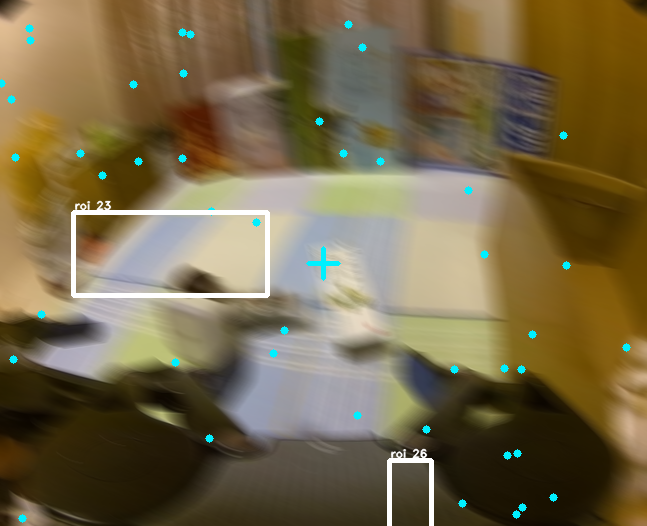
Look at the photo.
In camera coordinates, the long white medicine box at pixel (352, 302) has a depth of 270 mm.
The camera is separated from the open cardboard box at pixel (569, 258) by 304 mm.
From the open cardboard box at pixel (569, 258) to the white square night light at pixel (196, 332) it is 440 mm.
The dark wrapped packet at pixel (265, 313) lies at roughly 280 mm from the camera.
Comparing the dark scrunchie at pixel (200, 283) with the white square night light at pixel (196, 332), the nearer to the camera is the white square night light.
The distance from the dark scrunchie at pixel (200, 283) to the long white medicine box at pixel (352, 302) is 160 mm.
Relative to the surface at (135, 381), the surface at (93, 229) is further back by 907 mm.
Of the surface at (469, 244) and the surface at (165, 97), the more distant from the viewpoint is the surface at (165, 97).
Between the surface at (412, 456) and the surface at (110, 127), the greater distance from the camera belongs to the surface at (110, 127).
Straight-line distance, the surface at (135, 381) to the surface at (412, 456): 74 mm.
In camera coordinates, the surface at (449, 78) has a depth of 428 mm.
